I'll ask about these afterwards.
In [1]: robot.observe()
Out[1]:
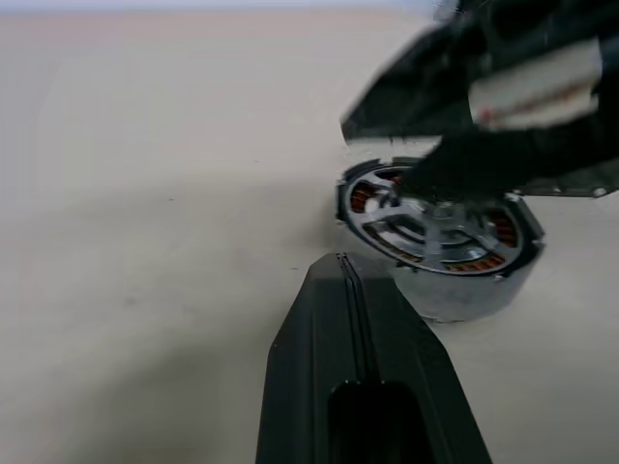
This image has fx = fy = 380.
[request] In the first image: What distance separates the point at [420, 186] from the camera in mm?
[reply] 130 millimetres
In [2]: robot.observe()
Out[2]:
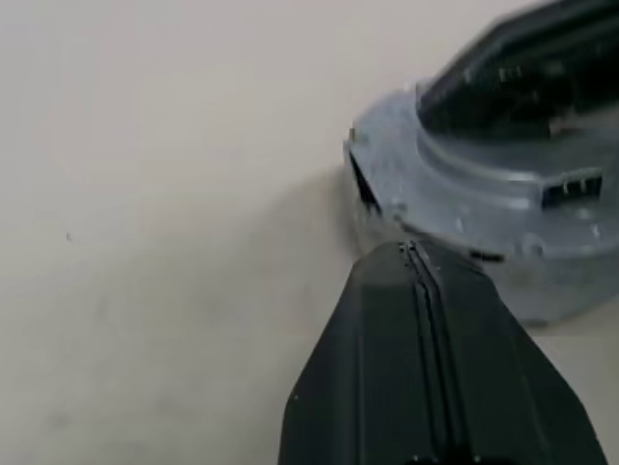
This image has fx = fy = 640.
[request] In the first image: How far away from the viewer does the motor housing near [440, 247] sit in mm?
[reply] 153 millimetres
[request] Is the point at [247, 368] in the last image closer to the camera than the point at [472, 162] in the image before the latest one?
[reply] No
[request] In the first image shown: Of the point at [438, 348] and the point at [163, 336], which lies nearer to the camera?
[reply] The point at [438, 348]
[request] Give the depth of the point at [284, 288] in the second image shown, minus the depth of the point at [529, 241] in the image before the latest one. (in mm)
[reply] 25 millimetres
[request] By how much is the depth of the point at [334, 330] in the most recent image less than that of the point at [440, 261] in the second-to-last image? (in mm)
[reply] 71 millimetres
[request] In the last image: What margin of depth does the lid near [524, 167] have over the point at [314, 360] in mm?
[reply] 87 millimetres
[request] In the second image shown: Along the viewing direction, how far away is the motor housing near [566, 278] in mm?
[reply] 153 millimetres
